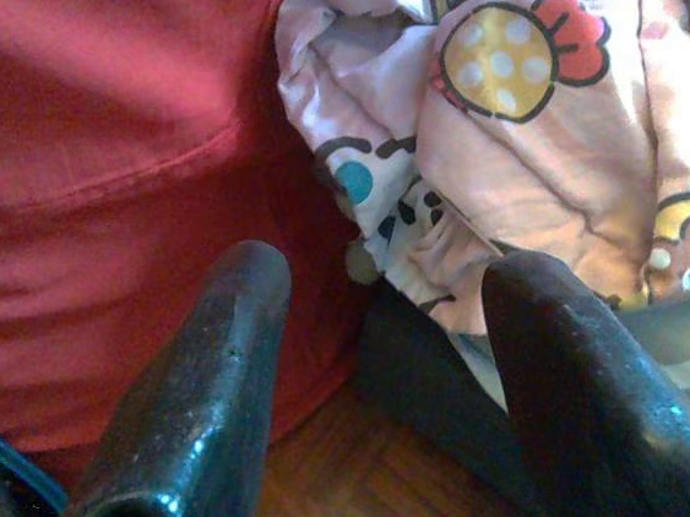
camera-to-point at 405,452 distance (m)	0.60
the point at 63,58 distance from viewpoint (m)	0.18
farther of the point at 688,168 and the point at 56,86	point at 688,168
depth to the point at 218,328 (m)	0.07
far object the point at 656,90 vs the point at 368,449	point at 368,449
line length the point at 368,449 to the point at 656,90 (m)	0.50
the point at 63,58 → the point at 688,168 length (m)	0.26
